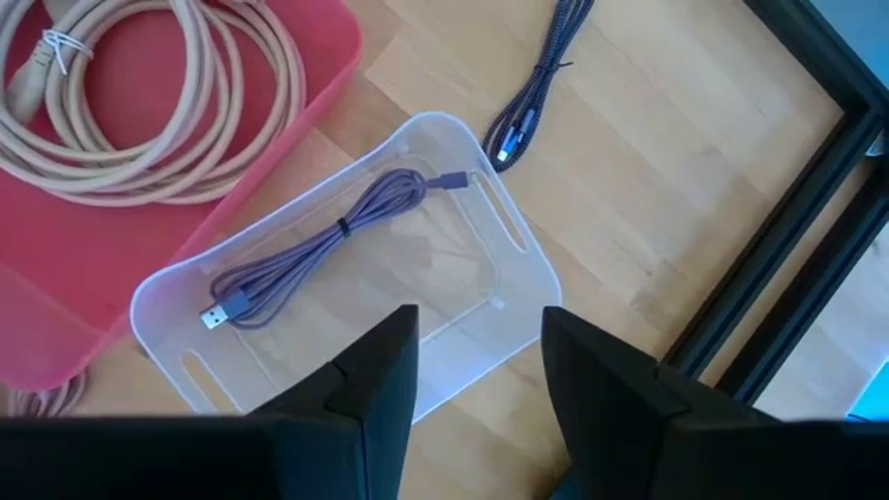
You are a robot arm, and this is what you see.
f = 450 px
The side of the gripper that the pink bin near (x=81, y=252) is on is the left.
The fingertips would draw even with the pink bin after a forward move of 0.17 m.
